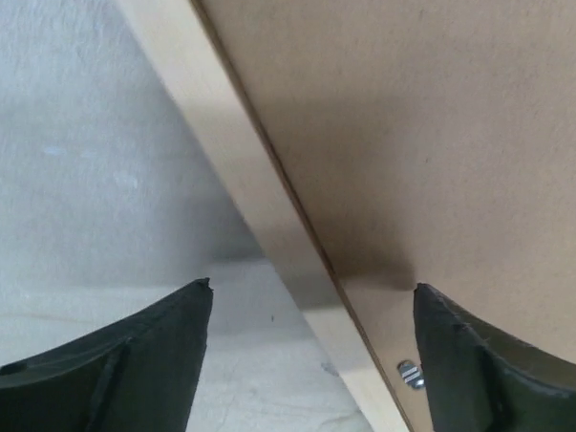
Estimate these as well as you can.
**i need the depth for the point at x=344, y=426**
21.0 centimeters

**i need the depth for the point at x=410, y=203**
14.2 centimeters

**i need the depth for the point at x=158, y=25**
10.7 centimeters

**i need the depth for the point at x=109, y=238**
14.6 centimeters

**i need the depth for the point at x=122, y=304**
16.1 centimeters

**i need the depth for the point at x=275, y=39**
11.5 centimeters

